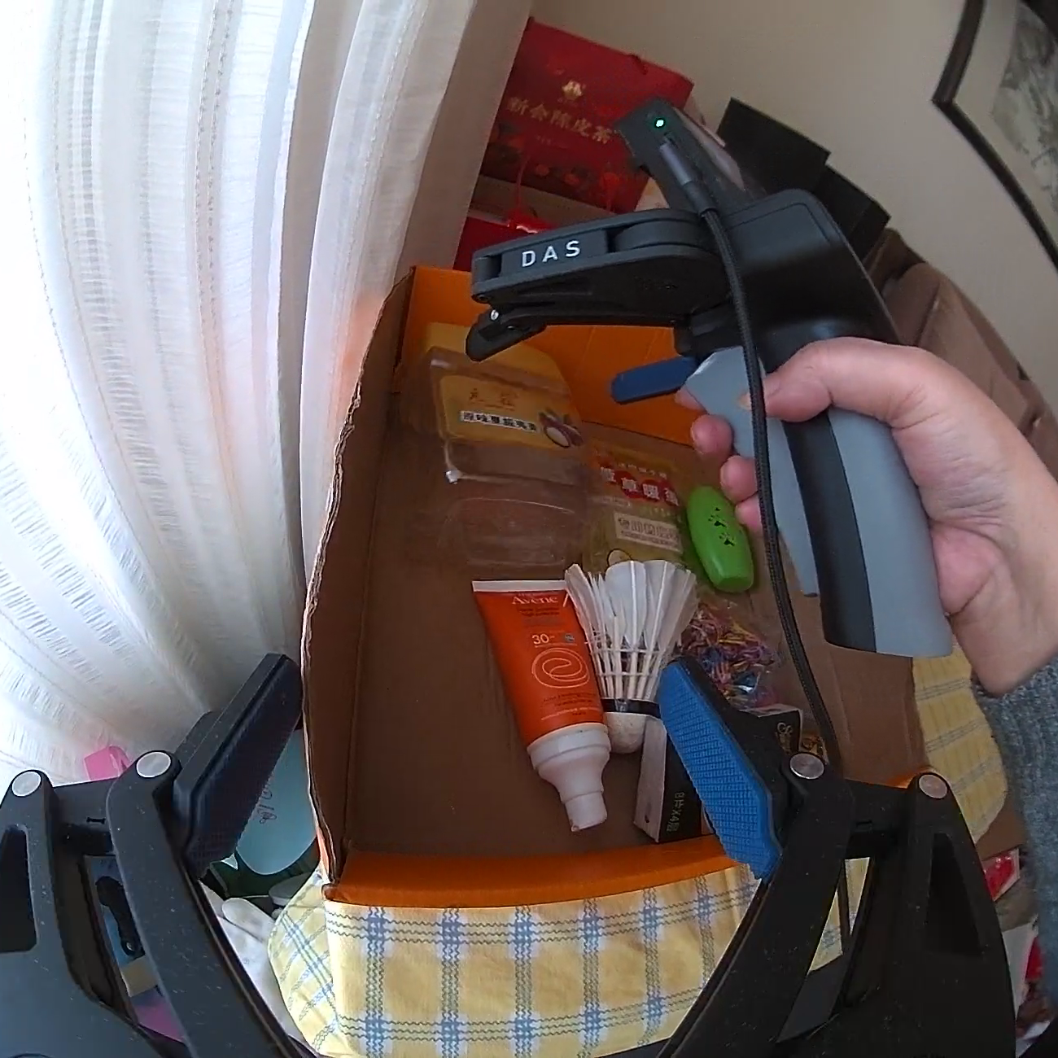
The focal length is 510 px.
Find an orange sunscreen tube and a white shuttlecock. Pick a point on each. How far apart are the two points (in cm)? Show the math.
Orange sunscreen tube: pixel (549, 675), depth ≈ 20.3 cm
White shuttlecock: pixel (635, 627), depth ≈ 20.3 cm
Gap across the image ≈ 4.2 cm
Depth gap = 20.3 − 20.3 = 0.0 cm
Distance = √(gap across the image² + depth gap²) = √(4.2² + 0.0²) = 4.2 cm
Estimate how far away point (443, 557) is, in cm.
25.8
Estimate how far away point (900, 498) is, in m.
0.10
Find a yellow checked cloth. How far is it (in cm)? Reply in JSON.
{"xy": [525, 959], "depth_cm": 14.8}
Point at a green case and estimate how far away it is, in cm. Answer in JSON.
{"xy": [719, 536], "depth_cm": 27.5}
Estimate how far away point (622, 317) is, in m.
0.16
